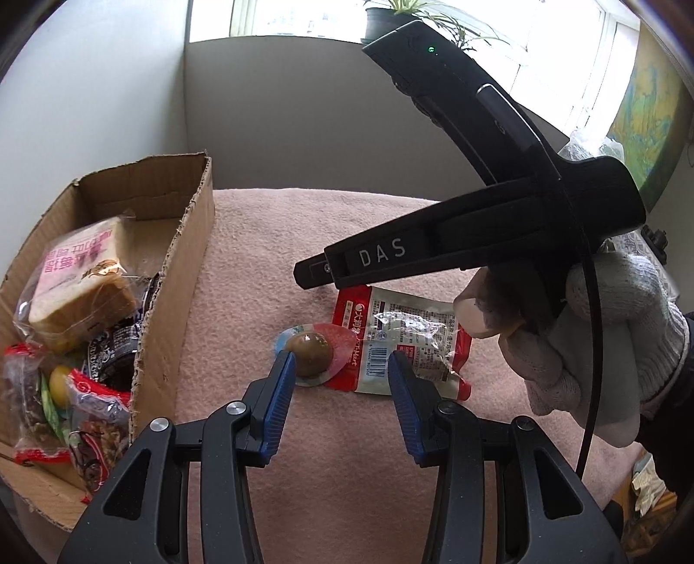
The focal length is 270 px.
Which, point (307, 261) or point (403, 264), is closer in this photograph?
point (403, 264)

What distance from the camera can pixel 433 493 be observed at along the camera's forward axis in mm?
114

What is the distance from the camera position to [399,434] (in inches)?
5.35

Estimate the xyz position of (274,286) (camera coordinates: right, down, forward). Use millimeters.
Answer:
(-49, -2, 189)

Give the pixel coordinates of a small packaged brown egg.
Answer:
(310, 347)

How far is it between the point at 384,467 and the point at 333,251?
117 mm

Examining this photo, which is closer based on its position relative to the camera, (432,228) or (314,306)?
(432,228)

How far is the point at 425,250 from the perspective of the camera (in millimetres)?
79

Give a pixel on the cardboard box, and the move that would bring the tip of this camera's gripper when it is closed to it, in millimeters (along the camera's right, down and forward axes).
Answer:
(187,260), offset (-93, -52, 11)

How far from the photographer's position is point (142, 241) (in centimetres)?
18.8

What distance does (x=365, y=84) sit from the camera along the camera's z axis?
1.710ft

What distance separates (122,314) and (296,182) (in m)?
0.69

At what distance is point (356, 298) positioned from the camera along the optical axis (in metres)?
0.19

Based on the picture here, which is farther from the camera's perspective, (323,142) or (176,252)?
(323,142)

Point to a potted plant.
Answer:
(390, 21)

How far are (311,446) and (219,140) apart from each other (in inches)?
28.33

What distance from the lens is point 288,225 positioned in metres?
0.23

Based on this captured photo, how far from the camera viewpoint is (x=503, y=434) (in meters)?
0.07

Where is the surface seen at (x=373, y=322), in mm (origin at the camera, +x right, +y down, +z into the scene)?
(22, 23, 182)

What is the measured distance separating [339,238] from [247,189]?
0.391ft
